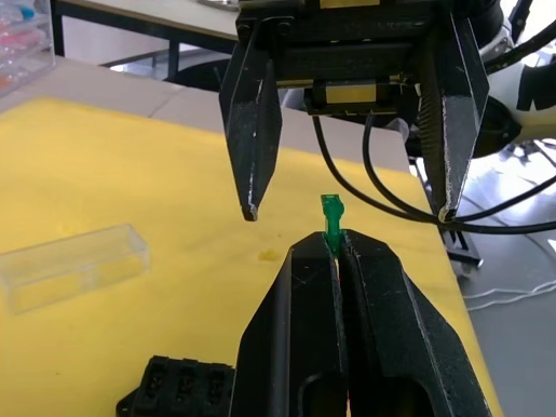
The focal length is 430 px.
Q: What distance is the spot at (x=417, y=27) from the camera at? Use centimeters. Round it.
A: The range from the camera to the spot at (x=417, y=27) is 13 cm.
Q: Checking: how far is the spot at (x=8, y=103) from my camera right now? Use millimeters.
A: The spot at (x=8, y=103) lies at roughly 564 mm from the camera.
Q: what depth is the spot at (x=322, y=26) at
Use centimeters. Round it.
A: The range from the camera to the spot at (x=322, y=26) is 14 cm.
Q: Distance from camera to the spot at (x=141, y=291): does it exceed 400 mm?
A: No
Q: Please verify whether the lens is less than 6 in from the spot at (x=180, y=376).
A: No
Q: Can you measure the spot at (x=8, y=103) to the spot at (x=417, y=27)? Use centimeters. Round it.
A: Between the spot at (x=8, y=103) and the spot at (x=417, y=27), the distance is 59 cm.
